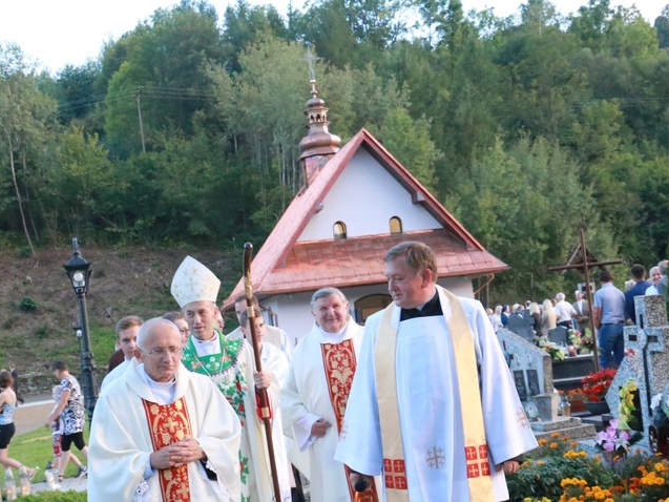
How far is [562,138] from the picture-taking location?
64.0 meters

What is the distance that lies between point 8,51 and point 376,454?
5048 centimetres

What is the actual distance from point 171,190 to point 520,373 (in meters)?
43.3

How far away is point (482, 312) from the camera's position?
18.5 ft

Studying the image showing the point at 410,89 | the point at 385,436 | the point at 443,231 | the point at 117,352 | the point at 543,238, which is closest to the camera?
the point at 385,436

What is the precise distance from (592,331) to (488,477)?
9931 millimetres

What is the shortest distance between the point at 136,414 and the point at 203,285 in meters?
2.28

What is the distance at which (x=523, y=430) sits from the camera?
5511 millimetres

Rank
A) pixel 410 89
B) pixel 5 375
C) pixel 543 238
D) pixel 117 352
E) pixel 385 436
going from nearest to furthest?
pixel 385 436
pixel 117 352
pixel 5 375
pixel 543 238
pixel 410 89

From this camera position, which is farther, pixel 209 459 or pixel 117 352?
pixel 117 352

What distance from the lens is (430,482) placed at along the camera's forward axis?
5.57 meters

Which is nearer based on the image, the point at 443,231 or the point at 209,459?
the point at 209,459

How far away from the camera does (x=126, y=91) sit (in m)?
65.3

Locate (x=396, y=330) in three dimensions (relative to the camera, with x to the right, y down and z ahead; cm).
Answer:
(34, 43, 572)

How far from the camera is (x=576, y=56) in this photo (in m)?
72.9

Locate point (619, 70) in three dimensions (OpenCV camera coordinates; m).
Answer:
(19.84, -12.56, 72.99)

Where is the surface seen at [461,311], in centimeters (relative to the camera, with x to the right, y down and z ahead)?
(68, 32, 562)

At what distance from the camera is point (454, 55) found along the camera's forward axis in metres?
69.1

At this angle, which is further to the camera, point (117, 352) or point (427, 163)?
point (427, 163)

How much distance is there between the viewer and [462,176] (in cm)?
5388

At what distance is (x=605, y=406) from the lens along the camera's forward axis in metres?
12.3

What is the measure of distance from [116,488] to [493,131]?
5671 cm

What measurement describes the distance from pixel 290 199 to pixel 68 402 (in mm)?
39611
